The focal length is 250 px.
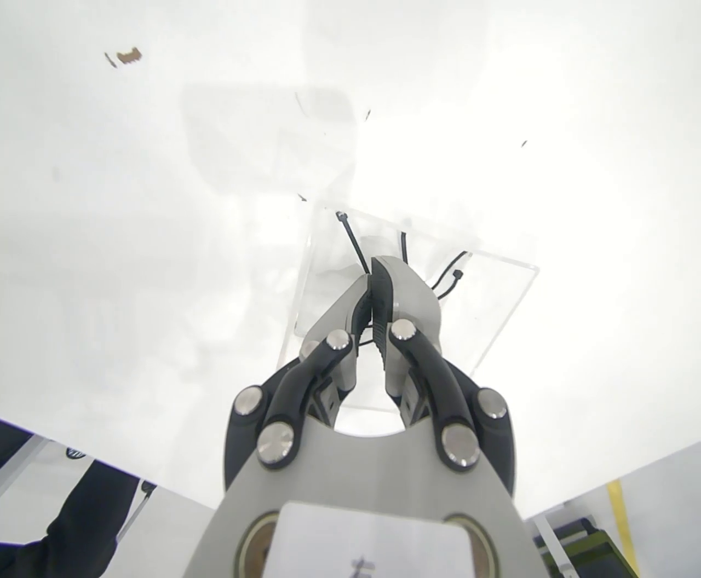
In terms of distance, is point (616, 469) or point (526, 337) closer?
point (526, 337)

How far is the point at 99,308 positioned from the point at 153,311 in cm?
2.5

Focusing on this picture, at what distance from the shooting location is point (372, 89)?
0.104 metres

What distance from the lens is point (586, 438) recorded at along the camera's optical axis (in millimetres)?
240

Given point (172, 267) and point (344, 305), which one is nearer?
point (344, 305)

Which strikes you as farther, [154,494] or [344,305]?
[154,494]

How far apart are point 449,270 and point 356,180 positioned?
0.243ft

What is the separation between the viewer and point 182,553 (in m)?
1.508

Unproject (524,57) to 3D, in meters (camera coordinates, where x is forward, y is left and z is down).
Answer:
(0.105, -0.066, -0.091)

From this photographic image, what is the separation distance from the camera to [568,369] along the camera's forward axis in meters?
0.194

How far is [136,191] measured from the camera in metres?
0.109

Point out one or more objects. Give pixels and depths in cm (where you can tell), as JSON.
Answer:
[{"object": "black zip tie", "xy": [353, 241]}, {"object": "clear plastic plate", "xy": [493, 323]}, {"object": "brown scrap", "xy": [130, 55], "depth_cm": 9.1}]

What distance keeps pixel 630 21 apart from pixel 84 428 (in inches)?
14.75

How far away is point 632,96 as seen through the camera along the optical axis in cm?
11.6

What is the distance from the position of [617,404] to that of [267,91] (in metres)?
0.351

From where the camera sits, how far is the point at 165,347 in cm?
14.4

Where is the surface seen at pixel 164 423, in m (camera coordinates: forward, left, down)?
(0.169, 0.143, 0.107)

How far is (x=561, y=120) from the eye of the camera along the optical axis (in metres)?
0.117
